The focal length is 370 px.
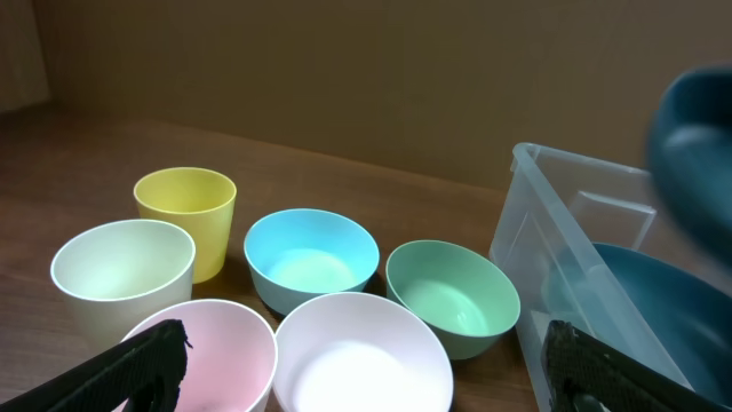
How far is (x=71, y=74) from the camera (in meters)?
0.593

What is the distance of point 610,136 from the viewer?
0.575 meters

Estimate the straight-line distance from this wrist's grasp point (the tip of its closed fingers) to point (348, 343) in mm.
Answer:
211

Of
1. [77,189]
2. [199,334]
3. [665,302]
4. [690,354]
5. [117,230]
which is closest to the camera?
[199,334]

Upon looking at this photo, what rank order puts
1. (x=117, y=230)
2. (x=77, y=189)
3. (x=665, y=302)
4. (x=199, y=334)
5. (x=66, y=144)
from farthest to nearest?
(x=66, y=144), (x=77, y=189), (x=665, y=302), (x=117, y=230), (x=199, y=334)

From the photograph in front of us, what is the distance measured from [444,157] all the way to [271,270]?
366mm

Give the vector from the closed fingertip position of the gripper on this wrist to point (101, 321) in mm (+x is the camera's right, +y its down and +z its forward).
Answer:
(-146, 29, 108)

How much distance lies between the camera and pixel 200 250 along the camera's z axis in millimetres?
302

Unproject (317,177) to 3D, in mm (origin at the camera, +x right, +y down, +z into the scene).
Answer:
(-73, -42, 546)

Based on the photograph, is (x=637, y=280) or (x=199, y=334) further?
(x=637, y=280)

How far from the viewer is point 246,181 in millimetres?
500

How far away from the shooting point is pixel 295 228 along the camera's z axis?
377 mm

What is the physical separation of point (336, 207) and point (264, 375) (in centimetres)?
30.4

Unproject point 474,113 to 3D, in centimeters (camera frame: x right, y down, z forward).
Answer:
(16.6, -14.4, 57.5)

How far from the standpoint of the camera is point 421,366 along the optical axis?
0.264 metres

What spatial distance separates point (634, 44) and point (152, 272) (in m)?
0.642

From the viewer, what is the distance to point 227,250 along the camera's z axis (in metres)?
0.373

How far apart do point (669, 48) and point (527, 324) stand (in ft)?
1.525

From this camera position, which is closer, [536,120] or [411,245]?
[411,245]

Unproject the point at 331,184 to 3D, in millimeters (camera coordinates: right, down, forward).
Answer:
(-52, -32, 536)

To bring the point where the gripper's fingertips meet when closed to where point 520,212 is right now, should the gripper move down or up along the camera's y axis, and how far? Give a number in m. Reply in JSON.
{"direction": "up", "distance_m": 0.028}

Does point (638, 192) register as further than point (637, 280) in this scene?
Yes

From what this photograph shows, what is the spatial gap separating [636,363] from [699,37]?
25.33 inches

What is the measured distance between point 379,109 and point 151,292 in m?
0.450

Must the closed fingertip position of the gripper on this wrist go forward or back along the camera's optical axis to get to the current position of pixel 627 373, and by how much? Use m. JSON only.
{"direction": "back", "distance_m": 0.029}

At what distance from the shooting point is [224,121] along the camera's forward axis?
611 millimetres

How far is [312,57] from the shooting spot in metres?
0.554
